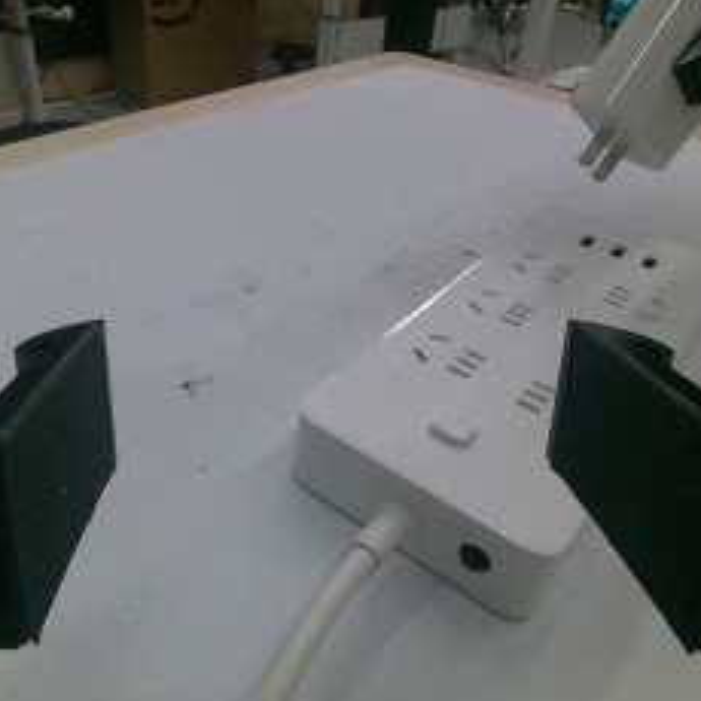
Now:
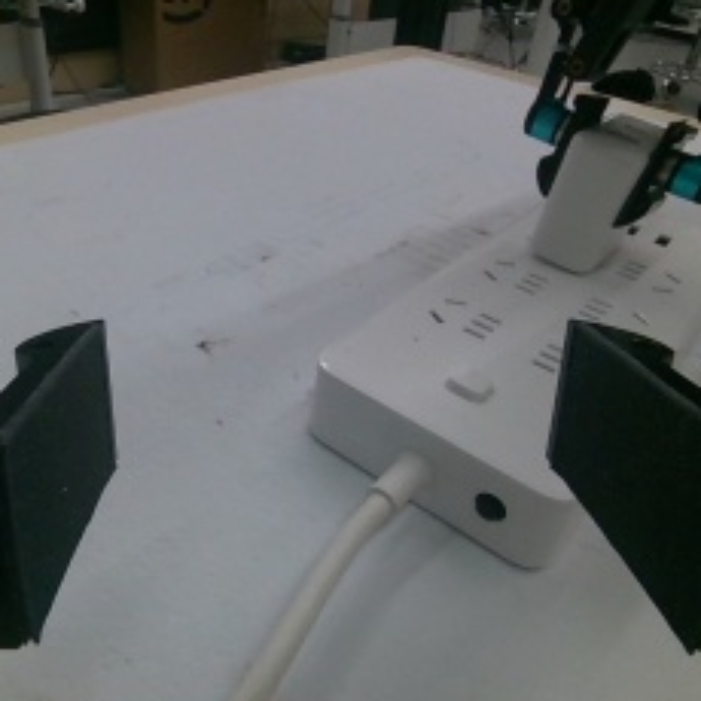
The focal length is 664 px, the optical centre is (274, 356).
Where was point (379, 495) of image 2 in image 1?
[362, 549]
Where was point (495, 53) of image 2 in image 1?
[485, 47]
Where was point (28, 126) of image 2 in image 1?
[15, 150]
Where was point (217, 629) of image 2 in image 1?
[201, 693]
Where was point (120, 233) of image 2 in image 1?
[104, 265]
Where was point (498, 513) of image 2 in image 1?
[482, 564]
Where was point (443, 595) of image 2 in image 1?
[429, 649]
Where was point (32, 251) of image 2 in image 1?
[15, 288]
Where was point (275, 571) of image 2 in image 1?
[260, 628]
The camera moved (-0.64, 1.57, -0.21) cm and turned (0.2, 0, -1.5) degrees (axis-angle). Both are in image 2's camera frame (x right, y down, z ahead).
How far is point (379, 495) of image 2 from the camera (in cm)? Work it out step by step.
Match in image 1: (362, 549)
Lens distortion: small
Without the rotation = (362, 549) rotated by (-0.2, 0, 1.5) degrees = (357, 554)
Disparity in y = 554 - 495 = 59 px
Pixels from centre = 554 - 356 = 198 px
Depth = (focal length × move down - pixels from centre × move ahead) / disparity = (664 × 1.57 - 198 × (-0.21)) / 59 = (1042.48 - (-41.58)) / 59 = 1084.06 / 59 = 18.4 cm
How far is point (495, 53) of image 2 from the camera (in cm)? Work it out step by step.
Match in image 1: (485, 47)
Lens distortion: small
Without the rotation = (485, 47) rotated by (-0.2, 0, 1.5) degrees = (493, 55)
Disparity in x = 493 - 495 = -2 px, too small to triangulate
Depth ≈ 285.5 cm
